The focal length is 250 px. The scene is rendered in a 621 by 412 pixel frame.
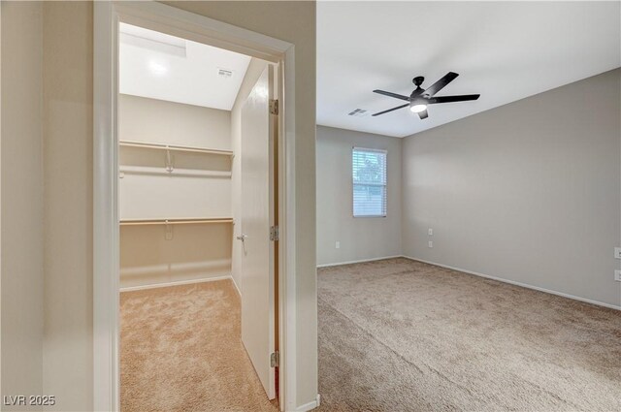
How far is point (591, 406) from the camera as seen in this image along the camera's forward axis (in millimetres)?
1438

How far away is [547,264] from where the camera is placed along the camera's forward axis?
3285 mm

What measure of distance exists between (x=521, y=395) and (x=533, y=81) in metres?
3.36

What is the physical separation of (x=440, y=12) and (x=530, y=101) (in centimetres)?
260

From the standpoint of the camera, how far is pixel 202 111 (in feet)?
12.3

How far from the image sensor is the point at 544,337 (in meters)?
2.17

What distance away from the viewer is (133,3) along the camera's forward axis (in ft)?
3.29

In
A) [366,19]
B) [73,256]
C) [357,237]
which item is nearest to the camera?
[73,256]

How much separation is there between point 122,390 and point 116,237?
123 centimetres

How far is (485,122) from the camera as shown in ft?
13.0

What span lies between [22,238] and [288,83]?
1.23 metres

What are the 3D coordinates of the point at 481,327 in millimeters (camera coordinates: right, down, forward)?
(1641, 1162, 2361)

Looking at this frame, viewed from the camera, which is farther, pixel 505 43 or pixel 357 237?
pixel 357 237

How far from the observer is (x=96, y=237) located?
941mm

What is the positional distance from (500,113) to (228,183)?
4325 mm

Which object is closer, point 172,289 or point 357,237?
point 172,289

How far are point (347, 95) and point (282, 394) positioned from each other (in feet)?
10.8

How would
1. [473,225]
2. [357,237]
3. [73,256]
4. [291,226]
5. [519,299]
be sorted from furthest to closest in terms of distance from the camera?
[357,237], [473,225], [519,299], [291,226], [73,256]

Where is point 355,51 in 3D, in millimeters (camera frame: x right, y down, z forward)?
(437, -1495, 2389)

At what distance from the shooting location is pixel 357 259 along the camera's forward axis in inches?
196

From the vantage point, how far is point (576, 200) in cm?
305

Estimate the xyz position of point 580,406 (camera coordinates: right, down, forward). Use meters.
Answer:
(1.58, 1.17, 1.44)

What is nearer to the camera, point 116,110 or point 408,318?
point 116,110
